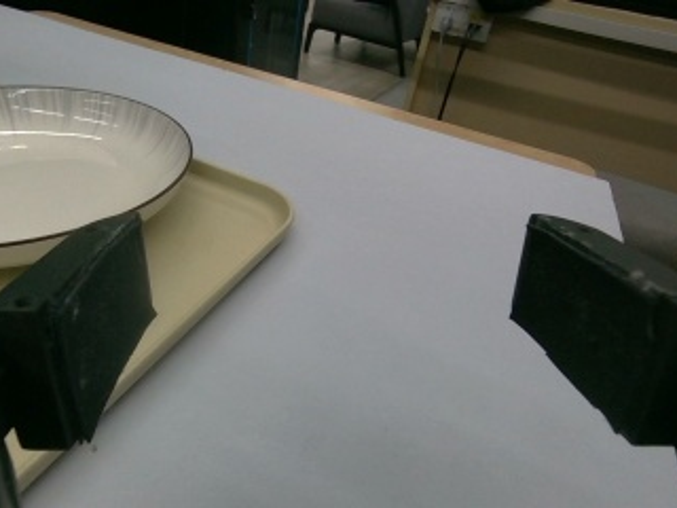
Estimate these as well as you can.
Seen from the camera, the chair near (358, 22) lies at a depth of 115.4 in.
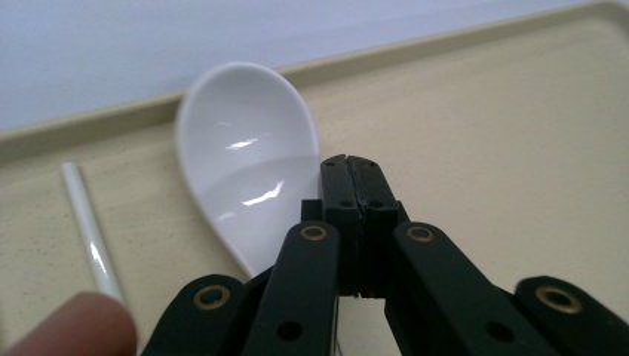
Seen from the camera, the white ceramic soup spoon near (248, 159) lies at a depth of 4.4 in.
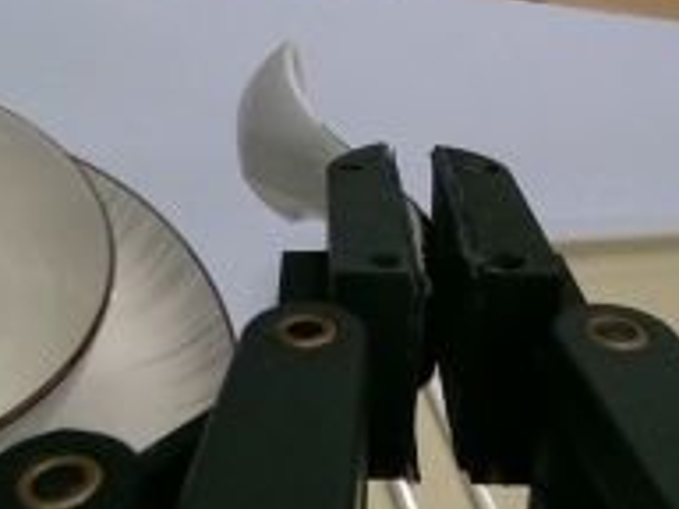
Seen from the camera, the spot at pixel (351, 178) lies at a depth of 4.0 in.
